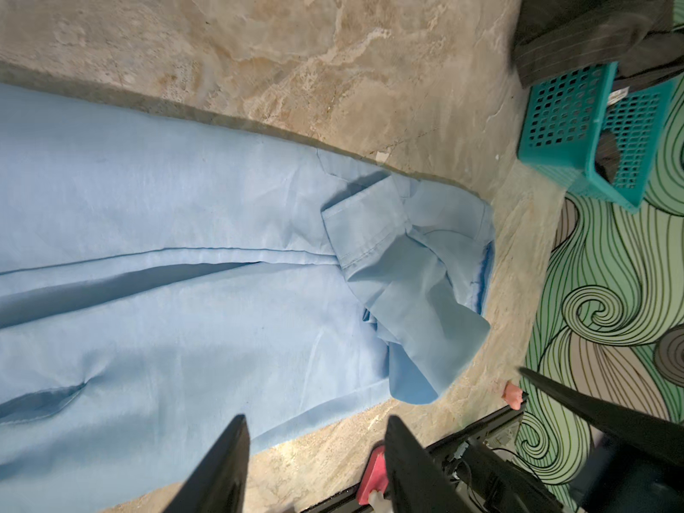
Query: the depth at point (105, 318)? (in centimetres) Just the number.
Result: 16.7
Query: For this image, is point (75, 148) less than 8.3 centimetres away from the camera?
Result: no
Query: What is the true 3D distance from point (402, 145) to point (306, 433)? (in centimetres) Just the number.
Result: 31.1
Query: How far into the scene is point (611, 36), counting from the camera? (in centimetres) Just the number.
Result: 37.2
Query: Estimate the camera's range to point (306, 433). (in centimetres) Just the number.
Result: 29.3
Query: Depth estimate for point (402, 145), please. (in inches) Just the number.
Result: 13.2
